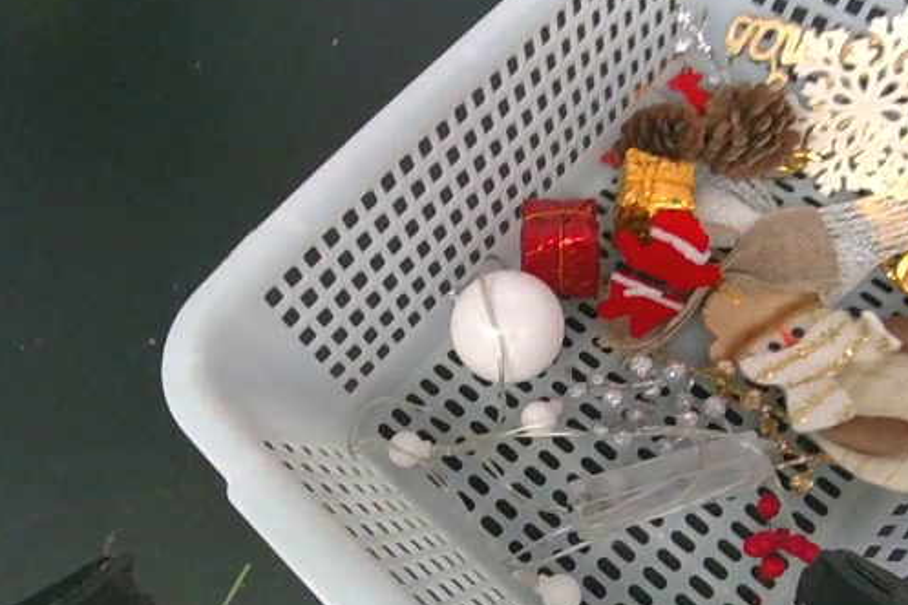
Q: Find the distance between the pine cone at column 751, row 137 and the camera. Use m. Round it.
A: 0.33 metres.
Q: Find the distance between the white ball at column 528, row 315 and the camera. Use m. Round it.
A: 0.29 metres.
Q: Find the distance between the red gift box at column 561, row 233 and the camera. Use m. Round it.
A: 0.31 metres.
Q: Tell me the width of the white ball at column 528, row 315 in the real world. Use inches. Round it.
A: 2 inches.
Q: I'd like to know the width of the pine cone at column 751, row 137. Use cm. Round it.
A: 4 centimetres.
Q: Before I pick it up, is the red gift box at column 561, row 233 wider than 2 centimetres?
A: Yes.
